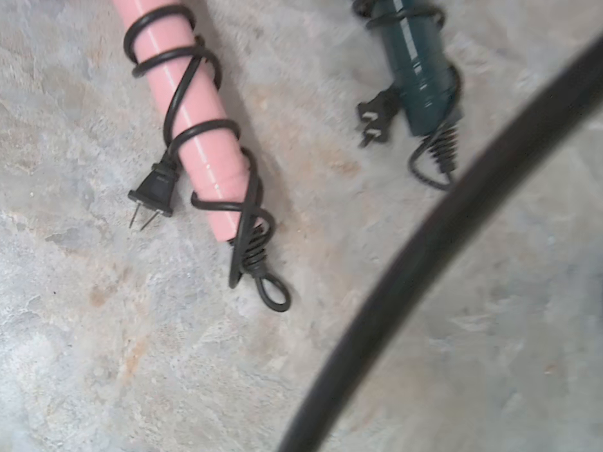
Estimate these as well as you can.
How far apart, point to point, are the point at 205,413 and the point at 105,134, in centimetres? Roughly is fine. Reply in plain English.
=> The segment joining the point at 205,413 and the point at 105,134 has a length of 18 centimetres.
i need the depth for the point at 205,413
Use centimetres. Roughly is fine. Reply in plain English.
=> Seen from the camera, the point at 205,413 lies at a depth of 28 centimetres.
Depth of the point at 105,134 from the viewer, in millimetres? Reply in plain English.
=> The camera is separated from the point at 105,134 by 258 millimetres.
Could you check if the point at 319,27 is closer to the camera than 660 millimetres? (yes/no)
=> Yes.
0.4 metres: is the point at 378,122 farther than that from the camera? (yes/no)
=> No.
